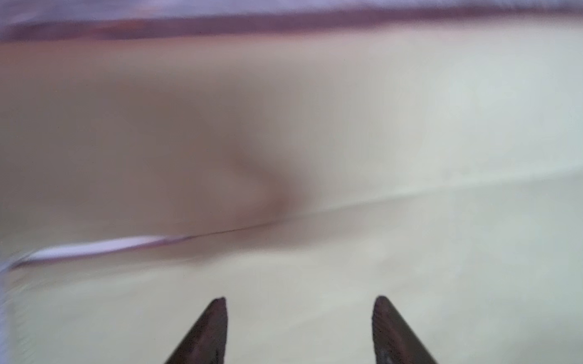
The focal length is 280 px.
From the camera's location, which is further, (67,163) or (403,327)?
(67,163)

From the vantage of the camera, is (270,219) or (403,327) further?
(270,219)

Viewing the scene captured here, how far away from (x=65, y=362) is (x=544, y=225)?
0.259m

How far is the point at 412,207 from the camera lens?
151 millimetres

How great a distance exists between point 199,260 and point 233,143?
5.8 centimetres

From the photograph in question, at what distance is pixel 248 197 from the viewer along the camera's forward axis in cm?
14.8

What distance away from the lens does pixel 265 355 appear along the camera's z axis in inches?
6.09

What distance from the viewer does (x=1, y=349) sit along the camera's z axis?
0.146m

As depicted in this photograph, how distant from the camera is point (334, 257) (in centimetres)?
15.2

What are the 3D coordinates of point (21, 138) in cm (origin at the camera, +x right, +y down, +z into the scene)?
(-13.0, -2.0, 13.8)

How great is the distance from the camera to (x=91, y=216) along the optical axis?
0.143m

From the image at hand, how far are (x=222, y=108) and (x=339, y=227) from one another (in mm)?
84

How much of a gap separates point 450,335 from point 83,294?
0.192 metres

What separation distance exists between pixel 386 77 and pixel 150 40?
123 mm

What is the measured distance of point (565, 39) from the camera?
15.0 centimetres

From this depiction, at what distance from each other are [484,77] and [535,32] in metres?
0.041

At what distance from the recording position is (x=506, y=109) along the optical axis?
0.149 meters

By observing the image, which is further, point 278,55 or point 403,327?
point 278,55

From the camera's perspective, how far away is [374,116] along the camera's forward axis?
14.6 centimetres

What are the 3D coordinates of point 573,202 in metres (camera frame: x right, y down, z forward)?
(0.161, 0.011, 0.156)

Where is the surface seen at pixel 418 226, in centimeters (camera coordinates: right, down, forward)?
(6.9, 2.2, 15.2)
